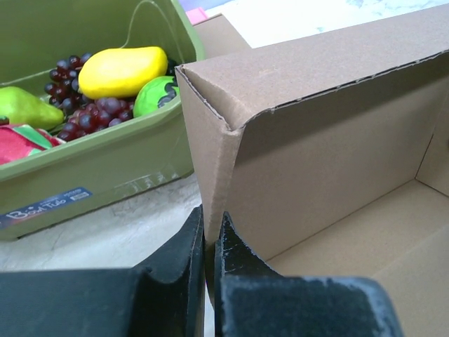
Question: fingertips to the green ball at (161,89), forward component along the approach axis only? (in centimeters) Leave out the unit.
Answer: 18.2

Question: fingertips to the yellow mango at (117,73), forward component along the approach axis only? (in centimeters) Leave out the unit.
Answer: 23.7

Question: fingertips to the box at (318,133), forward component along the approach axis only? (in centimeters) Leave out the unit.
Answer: 6.9

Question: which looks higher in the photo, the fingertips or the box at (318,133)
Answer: The box at (318,133).

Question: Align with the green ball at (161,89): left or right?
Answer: left

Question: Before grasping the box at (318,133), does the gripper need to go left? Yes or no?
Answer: No.

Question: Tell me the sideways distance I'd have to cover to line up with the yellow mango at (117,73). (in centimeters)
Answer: 12.9 to the left

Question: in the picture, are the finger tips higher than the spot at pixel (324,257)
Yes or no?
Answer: Yes.

